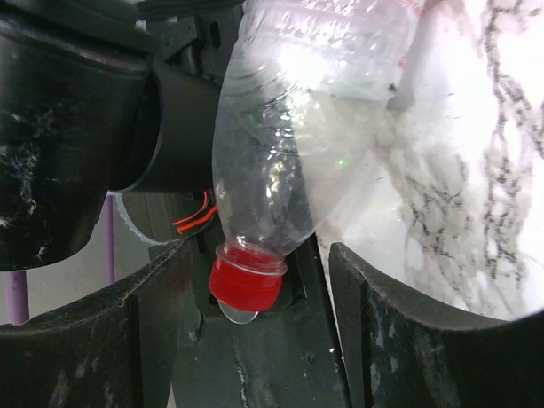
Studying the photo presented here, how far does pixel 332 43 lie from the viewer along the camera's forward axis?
0.12m

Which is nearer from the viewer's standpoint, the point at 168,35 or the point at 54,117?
the point at 54,117

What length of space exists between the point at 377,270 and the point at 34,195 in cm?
10.0

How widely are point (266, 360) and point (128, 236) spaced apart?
0.14 m

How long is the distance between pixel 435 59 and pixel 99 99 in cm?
12.7

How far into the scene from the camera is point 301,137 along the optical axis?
126 millimetres

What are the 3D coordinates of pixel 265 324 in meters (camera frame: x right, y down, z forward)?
(-0.003, 0.065, 0.189)

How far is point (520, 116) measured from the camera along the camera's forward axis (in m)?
0.13

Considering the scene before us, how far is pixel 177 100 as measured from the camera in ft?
0.46

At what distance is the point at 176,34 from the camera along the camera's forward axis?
0.21m

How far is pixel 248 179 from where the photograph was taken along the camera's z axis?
0.14 metres

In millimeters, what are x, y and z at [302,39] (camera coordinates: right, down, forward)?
(10, -56, 118)

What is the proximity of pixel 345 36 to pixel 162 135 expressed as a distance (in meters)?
0.08

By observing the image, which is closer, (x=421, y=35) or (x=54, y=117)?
(x=54, y=117)

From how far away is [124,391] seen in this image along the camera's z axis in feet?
0.28

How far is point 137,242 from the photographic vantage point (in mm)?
248

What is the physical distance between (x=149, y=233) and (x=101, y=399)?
0.17 meters

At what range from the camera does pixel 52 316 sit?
77 mm

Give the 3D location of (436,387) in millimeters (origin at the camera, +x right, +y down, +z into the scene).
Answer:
(28, 31, 58)

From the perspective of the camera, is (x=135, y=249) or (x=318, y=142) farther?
(x=135, y=249)

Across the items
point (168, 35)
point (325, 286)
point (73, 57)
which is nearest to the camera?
point (73, 57)

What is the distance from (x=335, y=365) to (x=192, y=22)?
0.21 meters

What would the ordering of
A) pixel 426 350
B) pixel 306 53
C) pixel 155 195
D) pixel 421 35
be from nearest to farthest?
pixel 426 350 → pixel 306 53 → pixel 421 35 → pixel 155 195
